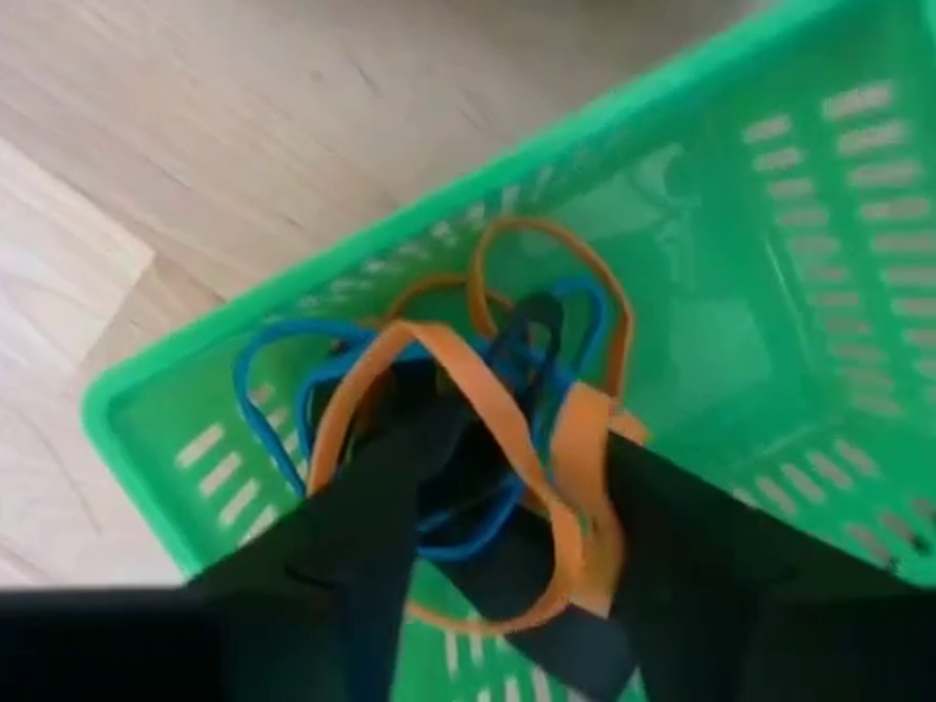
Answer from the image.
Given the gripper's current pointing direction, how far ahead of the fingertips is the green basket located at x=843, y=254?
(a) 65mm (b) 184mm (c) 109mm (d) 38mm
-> d
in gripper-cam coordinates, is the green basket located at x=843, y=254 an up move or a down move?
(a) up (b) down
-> a
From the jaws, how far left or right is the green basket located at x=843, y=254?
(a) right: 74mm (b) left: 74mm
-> a
